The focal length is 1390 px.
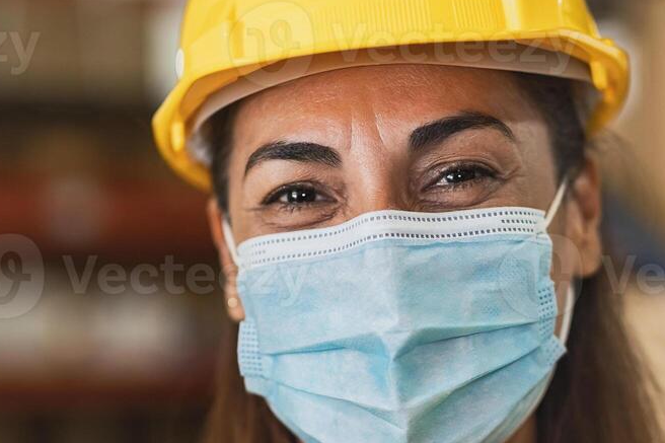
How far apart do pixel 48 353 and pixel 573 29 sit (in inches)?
164

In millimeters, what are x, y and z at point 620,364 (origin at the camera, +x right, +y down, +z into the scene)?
(421, 209, 2023)

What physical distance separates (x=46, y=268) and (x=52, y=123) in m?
0.69

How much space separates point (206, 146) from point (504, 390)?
0.59 metres

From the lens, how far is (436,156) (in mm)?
1753

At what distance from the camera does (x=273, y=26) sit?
1.74 metres

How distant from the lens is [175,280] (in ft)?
19.4

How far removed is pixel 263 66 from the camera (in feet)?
5.88

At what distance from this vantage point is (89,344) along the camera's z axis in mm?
5732

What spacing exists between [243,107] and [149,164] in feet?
13.9

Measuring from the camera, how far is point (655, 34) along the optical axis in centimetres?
530

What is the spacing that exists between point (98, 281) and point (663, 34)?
249 centimetres

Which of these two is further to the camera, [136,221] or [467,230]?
[136,221]

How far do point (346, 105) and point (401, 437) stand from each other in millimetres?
419

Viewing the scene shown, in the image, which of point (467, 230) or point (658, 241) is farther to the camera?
point (658, 241)

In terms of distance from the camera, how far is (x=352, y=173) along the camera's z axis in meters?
1.75

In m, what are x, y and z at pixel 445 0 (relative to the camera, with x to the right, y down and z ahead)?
(0.14, -0.27, 1.74)

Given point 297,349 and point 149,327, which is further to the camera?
point 149,327

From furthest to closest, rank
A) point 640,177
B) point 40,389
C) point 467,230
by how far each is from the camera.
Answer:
point 40,389, point 640,177, point 467,230

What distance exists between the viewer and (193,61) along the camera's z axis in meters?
1.83

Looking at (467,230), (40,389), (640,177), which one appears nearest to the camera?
(467,230)

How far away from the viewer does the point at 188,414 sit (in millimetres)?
6321

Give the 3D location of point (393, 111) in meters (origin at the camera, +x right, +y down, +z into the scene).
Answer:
(0.08, -0.14, 1.75)
